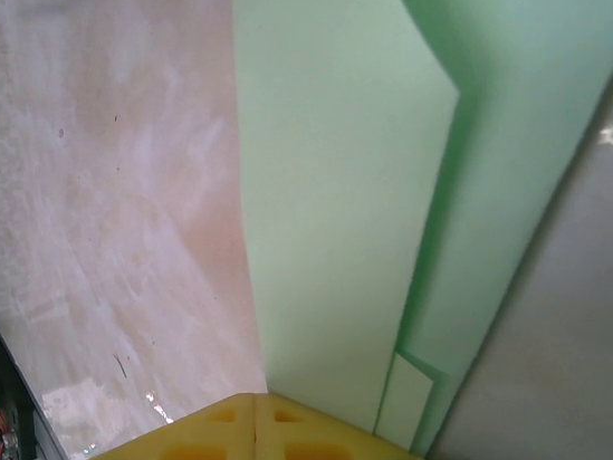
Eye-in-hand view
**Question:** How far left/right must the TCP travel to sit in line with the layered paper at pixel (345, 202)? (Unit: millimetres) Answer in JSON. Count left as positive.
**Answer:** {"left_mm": -13}

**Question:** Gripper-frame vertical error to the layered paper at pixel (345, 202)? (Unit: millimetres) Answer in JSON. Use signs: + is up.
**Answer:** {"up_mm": 50}

